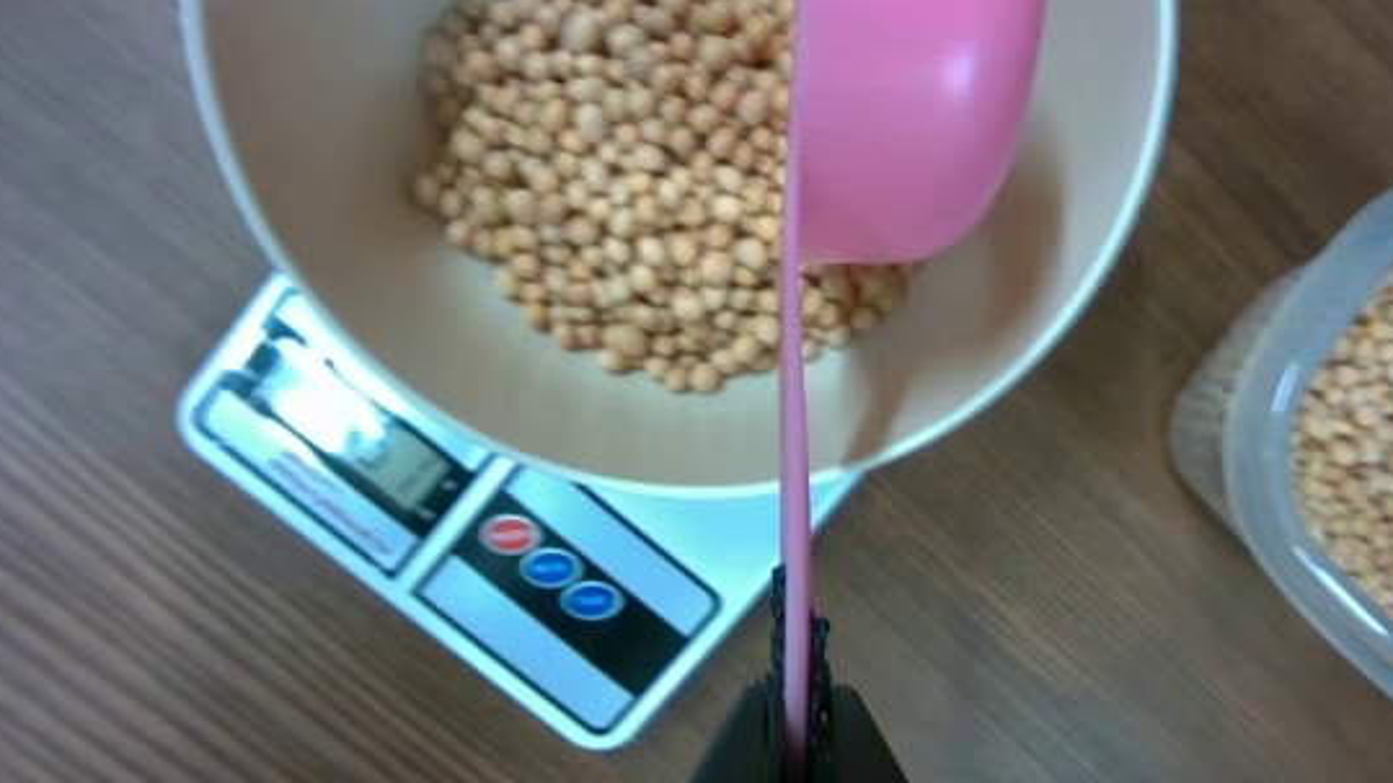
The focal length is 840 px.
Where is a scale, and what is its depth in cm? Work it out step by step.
Pixel: (577, 585)
Edge pixels: (246, 309), (712, 648)
Span in pixels = √((712 - 246)² + (648 - 309)²) = 576 px
Physical span ≈ 15.2 cm
Distance from the camera = focal length × physical span / span in pixels = 840 × 15.2 / 576 = 22.2 cm
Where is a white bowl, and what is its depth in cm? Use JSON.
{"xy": [306, 24], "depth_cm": 15.4}
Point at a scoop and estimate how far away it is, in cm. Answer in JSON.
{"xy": [916, 50], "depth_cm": 10.2}
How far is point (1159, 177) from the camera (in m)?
0.258
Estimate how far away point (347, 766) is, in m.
0.244
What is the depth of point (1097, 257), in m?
0.155
